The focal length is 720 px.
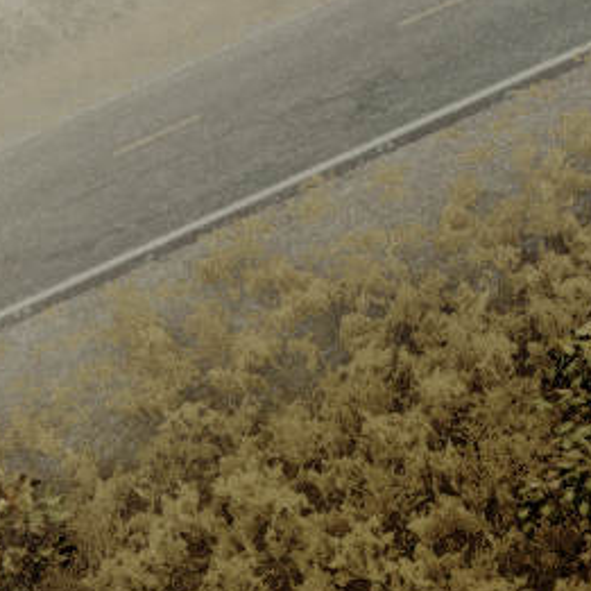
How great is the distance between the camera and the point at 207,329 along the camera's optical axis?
8450mm

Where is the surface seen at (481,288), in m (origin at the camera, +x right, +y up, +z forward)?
(2.00, 0.04, 8.17)

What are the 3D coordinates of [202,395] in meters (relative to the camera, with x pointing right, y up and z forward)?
(-1.06, -1.13, 7.95)

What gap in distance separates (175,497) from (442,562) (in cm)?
279

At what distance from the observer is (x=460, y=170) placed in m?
10.1

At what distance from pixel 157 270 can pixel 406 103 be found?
4.74 meters

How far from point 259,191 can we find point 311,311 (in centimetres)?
312

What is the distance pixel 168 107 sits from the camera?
1461 cm

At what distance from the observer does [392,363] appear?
7723 millimetres

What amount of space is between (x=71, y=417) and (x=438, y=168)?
19.4ft

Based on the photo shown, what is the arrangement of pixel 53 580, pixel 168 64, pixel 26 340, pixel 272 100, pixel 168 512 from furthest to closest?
pixel 168 64 > pixel 272 100 > pixel 26 340 > pixel 168 512 > pixel 53 580

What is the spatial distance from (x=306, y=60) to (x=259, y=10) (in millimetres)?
5462

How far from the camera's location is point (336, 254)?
934cm

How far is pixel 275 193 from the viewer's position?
35.4ft

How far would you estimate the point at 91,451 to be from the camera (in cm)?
772

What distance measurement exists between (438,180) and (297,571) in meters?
5.88

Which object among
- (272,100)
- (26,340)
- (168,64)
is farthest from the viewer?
(168,64)

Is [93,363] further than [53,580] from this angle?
Yes

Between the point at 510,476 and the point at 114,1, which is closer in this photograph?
the point at 510,476

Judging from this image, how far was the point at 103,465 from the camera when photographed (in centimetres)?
749

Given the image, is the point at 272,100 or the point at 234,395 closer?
the point at 234,395

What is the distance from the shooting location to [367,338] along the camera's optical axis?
779cm

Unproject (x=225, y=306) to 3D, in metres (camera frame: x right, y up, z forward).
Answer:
(-0.92, -0.17, 9.12)
